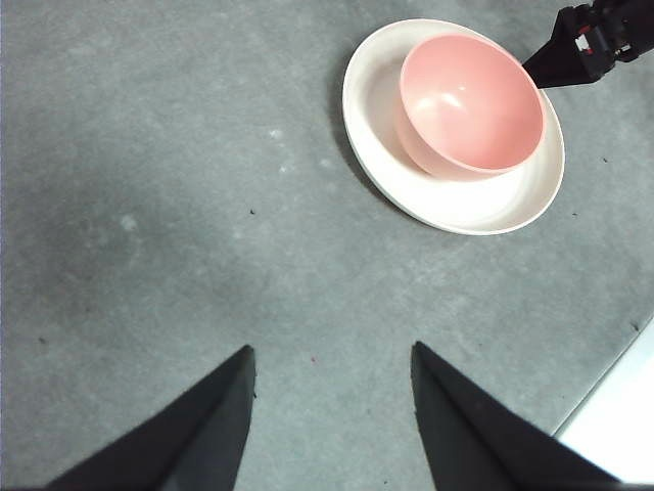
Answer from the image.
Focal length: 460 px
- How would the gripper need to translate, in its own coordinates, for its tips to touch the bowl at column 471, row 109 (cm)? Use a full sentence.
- To touch the bowl, the robot must shift its gripper 12cm to the right, 4cm up and 32cm forward.
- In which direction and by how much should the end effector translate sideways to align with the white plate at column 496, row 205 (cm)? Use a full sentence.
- The horizontal offset in the image from the tool tip to the white plate is 14cm to the right.
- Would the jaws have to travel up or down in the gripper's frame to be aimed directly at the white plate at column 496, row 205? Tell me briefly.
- Shift down.
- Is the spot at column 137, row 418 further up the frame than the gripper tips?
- No.
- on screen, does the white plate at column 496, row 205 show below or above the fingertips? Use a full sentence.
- In the image, the white plate at column 496, row 205 is above the fingertips.
